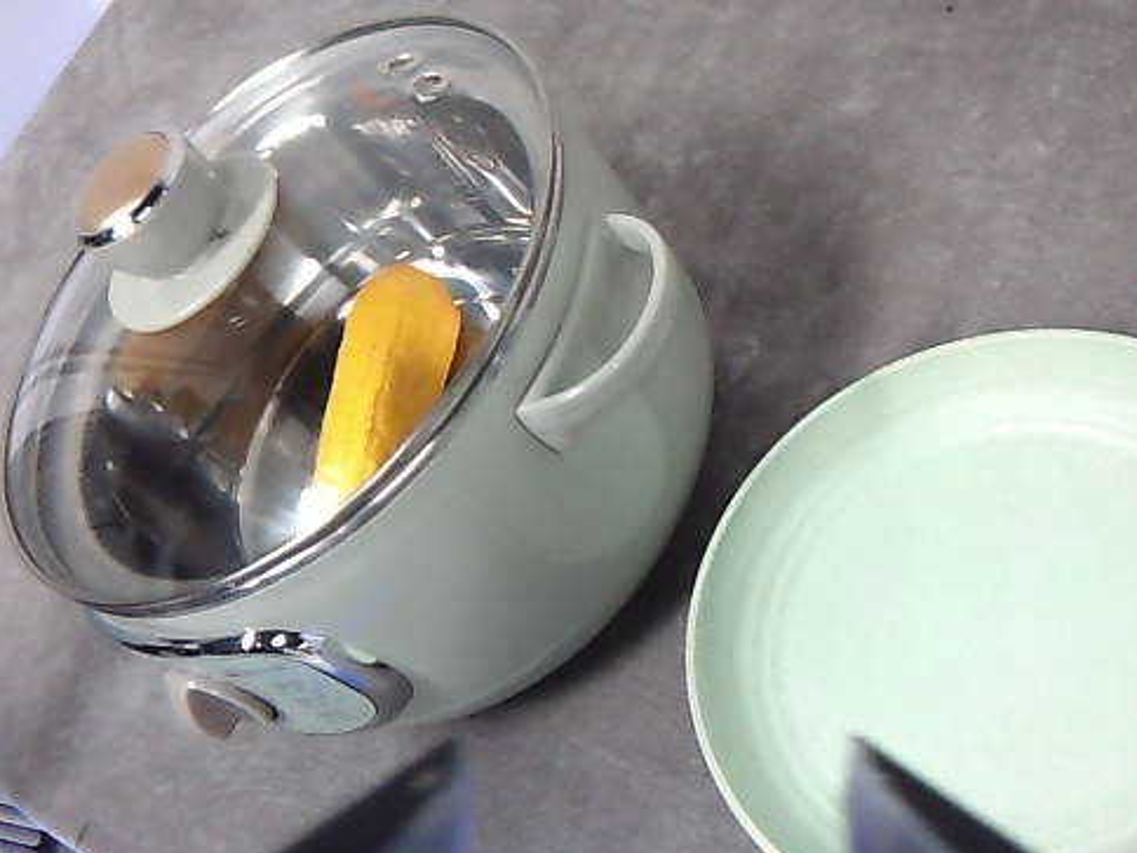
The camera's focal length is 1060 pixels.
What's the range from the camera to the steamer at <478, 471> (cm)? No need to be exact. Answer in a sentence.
The steamer at <478, 471> sits 32 cm from the camera.
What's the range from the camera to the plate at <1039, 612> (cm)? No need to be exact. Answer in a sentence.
The plate at <1039, 612> sits 34 cm from the camera.
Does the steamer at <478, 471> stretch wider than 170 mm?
yes
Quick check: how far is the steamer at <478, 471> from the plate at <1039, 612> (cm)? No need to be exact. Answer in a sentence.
The real-world distance between the steamer at <478, 471> and the plate at <1039, 612> is approximately 18 cm.
